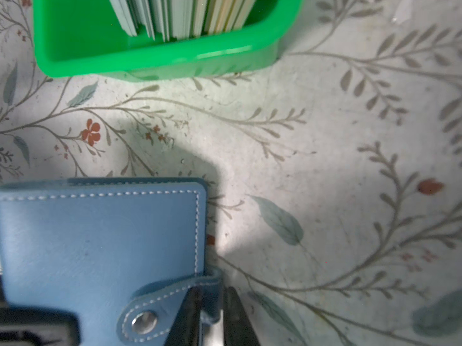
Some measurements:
1. In normalised coordinates running from -1 at the left edge to +1 at the right edge, is the nearby tray @ column 82, row 40's horizontal coordinate negative or positive?
negative
2. If the two vertical halves of the frame changed places, would the part of the nearby tray @ column 82, row 40 be found to the right of the centre line?
yes
